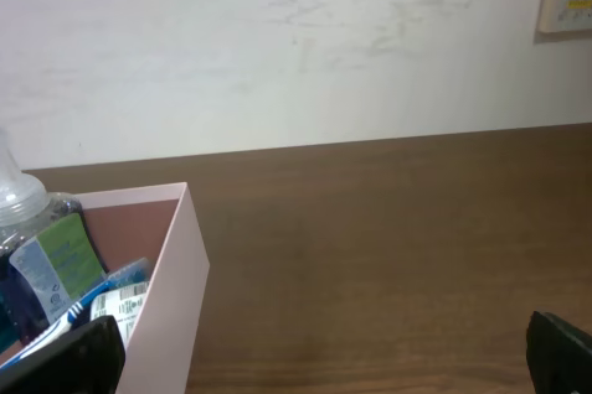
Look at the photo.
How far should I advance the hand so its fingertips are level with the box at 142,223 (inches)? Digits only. 9.3
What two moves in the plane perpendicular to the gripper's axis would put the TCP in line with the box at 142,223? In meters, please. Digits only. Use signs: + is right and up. (-0.153, -0.101)
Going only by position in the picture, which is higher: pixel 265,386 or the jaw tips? the jaw tips
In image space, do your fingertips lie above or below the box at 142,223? below
